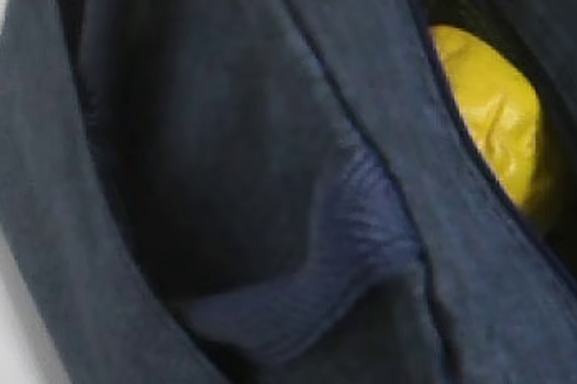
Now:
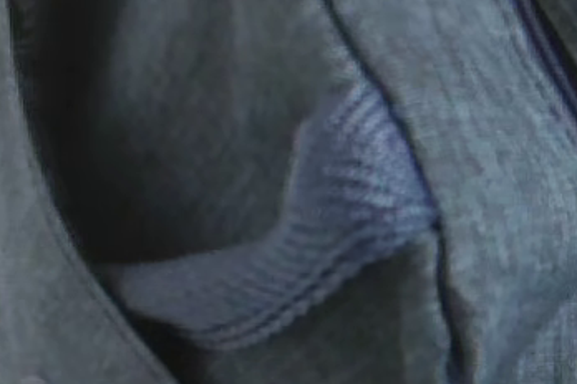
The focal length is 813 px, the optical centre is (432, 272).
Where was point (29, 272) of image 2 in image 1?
[108, 313]
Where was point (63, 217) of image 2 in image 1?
[132, 265]
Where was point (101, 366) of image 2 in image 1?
out of view
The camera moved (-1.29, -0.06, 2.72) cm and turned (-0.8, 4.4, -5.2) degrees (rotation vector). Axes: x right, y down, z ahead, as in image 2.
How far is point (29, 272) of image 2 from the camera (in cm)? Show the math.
Match in image 1: (108, 313)
Lens distortion: small
Corrected for the turn = (108, 313) rotated by (0.8, -4.4, 5.2) degrees = (31, 269)
Parallax in y = 269 - 272 = -3 px, too small to triangulate
Depth by eye ~ 15.9 cm
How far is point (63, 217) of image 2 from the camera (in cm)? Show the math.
Match in image 1: (132, 265)
Lens distortion: small
Corrected for the turn = (132, 265) rotated by (0.8, -4.4, 5.2) degrees = (61, 222)
Parallax in y = 222 - 217 = 5 px, too small to triangulate
Depth by eye ~ 14.9 cm
